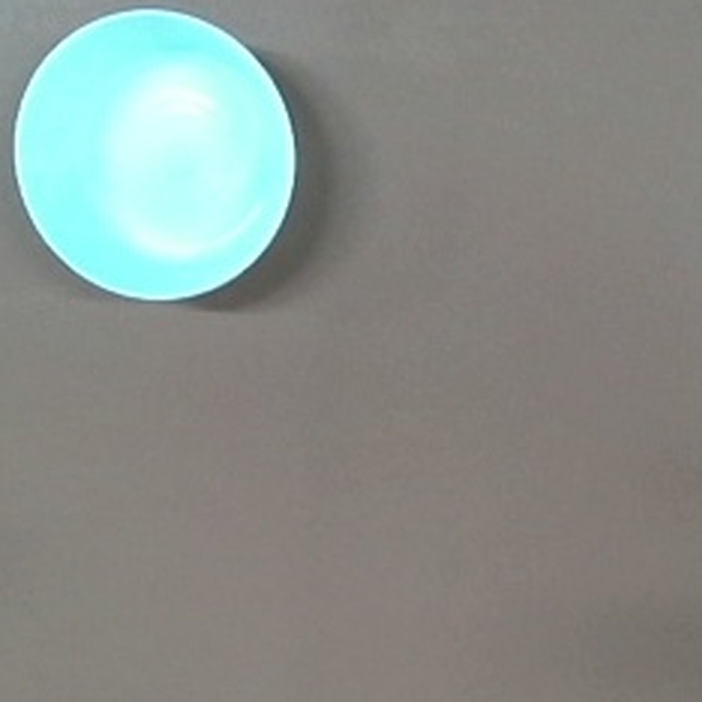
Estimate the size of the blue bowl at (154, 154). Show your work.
Physical size: about 12.3 cm
Opposite edges: (156, 10), (156, 298)
Apparent size = 298 - 10 = 288 px
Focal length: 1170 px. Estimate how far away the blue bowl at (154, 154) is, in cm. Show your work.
Depth = focal length * physical size / apparent size = 1170 * 12.3 / 288 = 50.0 cm
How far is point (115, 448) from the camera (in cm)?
56.2
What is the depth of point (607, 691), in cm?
57.3
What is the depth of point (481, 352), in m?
0.54
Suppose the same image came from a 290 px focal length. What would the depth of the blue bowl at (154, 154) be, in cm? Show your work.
Depth = focal length * physical size / apparent size = 290 * 12.3 / 288 = 12.4 cm
